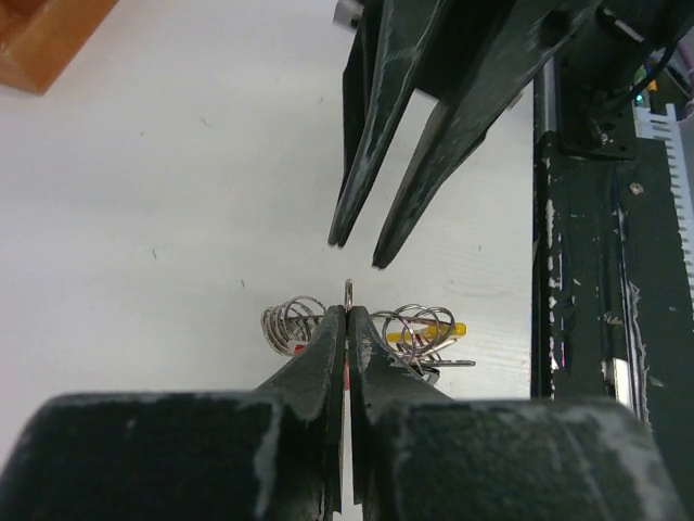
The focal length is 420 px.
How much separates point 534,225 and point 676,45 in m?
0.18

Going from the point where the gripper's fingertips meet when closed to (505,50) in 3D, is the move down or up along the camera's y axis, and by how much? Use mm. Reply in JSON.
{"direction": "up", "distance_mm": 73}

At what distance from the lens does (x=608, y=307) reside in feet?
1.09

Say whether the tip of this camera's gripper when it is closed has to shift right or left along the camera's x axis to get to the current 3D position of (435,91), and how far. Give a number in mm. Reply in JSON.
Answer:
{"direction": "right", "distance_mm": 33}

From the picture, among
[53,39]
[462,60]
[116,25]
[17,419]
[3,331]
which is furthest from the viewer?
[116,25]

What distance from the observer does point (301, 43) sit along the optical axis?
438mm

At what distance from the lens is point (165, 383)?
0.30 metres

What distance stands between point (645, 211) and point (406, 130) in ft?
0.73

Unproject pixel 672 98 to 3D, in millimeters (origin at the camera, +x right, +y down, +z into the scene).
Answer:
(321, -162, 421)

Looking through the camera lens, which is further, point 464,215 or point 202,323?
point 464,215

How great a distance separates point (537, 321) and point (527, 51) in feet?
0.86

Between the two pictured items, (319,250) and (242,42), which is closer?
(319,250)

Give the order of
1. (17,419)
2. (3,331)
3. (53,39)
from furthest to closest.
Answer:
1. (53,39)
2. (3,331)
3. (17,419)

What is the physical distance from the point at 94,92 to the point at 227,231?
0.21 metres

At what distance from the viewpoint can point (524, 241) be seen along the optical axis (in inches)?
14.01

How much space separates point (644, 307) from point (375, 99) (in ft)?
1.05

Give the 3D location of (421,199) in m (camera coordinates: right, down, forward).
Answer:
(0.020, -0.018, 0.125)

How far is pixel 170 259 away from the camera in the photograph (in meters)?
0.34

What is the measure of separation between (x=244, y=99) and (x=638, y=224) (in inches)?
14.72

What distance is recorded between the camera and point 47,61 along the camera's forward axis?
0.39m

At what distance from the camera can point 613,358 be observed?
0.32m

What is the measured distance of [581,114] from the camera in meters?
0.40

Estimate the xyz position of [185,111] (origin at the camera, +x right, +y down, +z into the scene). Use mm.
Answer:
(-159, -140, 398)

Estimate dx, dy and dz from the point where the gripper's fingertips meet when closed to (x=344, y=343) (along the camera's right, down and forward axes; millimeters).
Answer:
(0, 2, -42)

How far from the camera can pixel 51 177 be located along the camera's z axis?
36.6 cm

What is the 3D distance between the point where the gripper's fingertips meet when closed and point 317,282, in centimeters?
18.8

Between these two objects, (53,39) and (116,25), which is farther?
(116,25)
